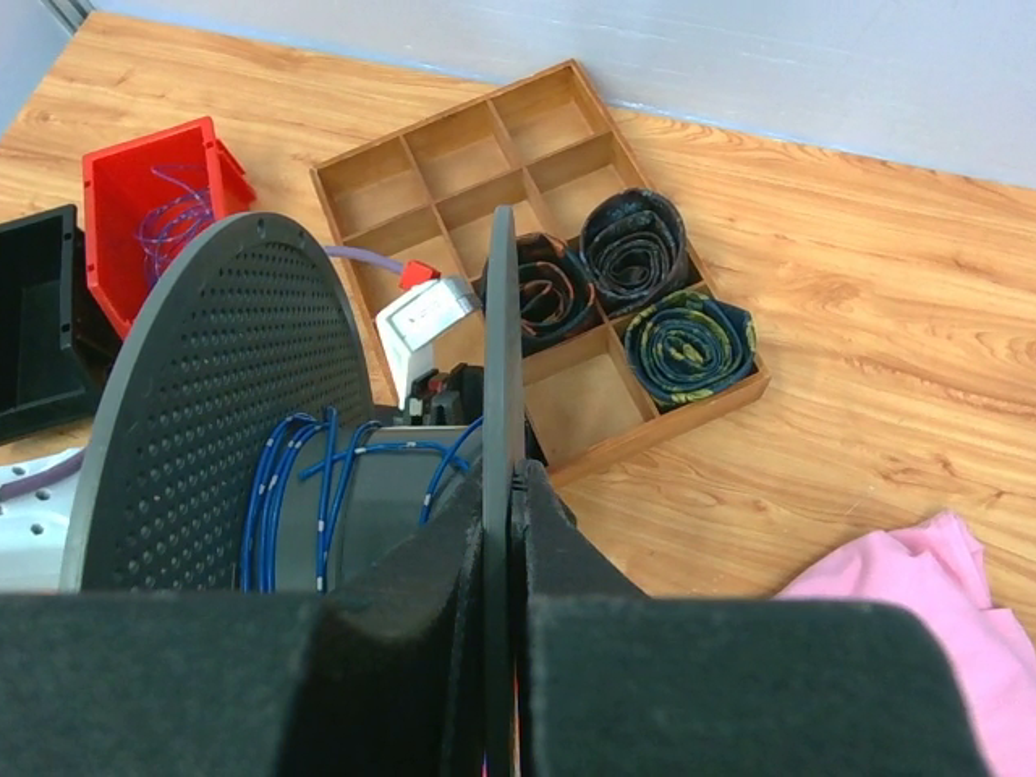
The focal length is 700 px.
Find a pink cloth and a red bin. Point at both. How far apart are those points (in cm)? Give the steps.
Pink cloth: pixel (910, 567), depth: about 45.3 cm
Red bin: pixel (180, 152), depth: about 62.4 cm
Gap in the image plane: about 65.5 cm
Depth gap = 62.4 - 45.3 = 17.1 cm
Straight-line distance = sqrt(gap in the image plane^2 + depth gap^2) = sqrt(65.5^2 + 17.1^2) = 67.7 cm
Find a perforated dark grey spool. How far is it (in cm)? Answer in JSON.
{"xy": [243, 355], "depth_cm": 15.3}
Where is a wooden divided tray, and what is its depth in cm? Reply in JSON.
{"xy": [523, 149], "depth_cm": 65.3}
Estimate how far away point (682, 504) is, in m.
0.523
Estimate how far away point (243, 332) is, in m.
0.154
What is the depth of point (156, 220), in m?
0.645
